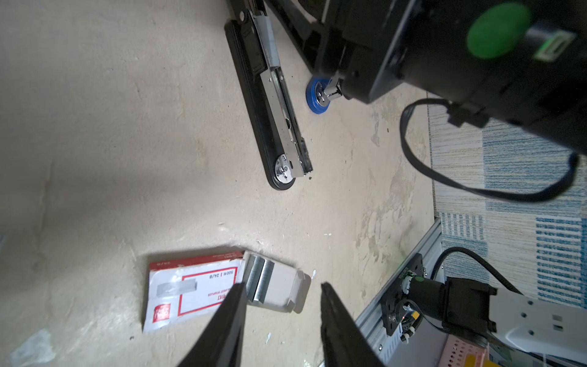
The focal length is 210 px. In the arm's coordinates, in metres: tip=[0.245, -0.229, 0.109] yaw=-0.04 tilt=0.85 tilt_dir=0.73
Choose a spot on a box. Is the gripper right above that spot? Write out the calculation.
Box: at (190, 284)
Spot straight below the gripper: (209, 255)
Offset right in the image ≈ -0.013 m
Offset up in the image ≈ -0.018 m
Image right, in the arm's axes = (cos(yaw), sin(yaw)) = (cos(-0.04), sin(-0.04)) = (0.999, -0.040)
Image up, in the arm's axes = (-sin(yaw), cos(yaw)) = (0.040, 0.999)
Move = offset right * image right + offset up * image up = -0.013 * (0.999, -0.040) + (-0.018) * (0.040, 0.999) = (-0.014, -0.017) m
Goal = tip + move = (0.245, -0.229) + (-0.014, -0.017) = (0.231, -0.246) m
Distance to move = sqrt((-0.014)^2 + (-0.017)^2) = 0.022 m
Lined up (within 0.02 m)? 0.022 >= 0.02, so no
